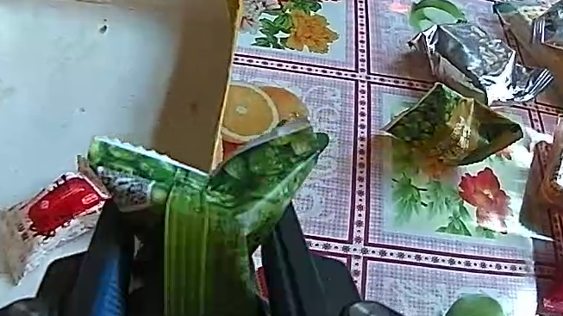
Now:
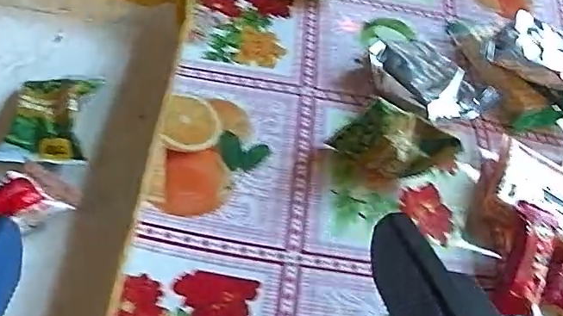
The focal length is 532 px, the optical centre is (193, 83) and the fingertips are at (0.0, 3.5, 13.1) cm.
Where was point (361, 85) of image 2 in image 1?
[416, 69]
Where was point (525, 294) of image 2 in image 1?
out of view
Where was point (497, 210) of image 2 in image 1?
[556, 196]
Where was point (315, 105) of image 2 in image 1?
[371, 90]
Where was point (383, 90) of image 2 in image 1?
[439, 75]
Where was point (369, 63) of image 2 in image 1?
[423, 46]
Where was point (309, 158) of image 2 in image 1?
[368, 146]
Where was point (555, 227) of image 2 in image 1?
out of view
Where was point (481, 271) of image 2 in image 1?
[540, 258]
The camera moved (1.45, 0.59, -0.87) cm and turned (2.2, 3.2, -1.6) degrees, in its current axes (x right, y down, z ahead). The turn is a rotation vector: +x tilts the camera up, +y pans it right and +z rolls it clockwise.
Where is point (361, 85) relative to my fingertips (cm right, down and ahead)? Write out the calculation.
In image 1: (416, 69)
Lens distortion: too large to triangulate
Depth ≈ 33.9 cm
Right of the camera ≈ 11.1 cm
Down from the camera ≈ 0.1 cm
Offset = (right, down, depth) − fingertips = (11.1, 0.1, 33.9) − (0.0, 3.5, 13.1) = (11.1, -3.4, 20.8) cm
Would the fingertips close on that exact spot? no
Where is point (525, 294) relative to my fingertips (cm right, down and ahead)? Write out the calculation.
In image 1: out of view, so can't triangulate
Depth ≈ 21.4 cm
Right of the camera ≈ 16.7 cm
Down from the camera ≈ 10.6 cm
Offset = (right, down, depth) − fingertips = (16.7, 10.6, 21.4) − (0.0, 3.5, 13.1) = (16.7, 7.1, 8.3) cm
Would the fingertips close on that exact spot? no
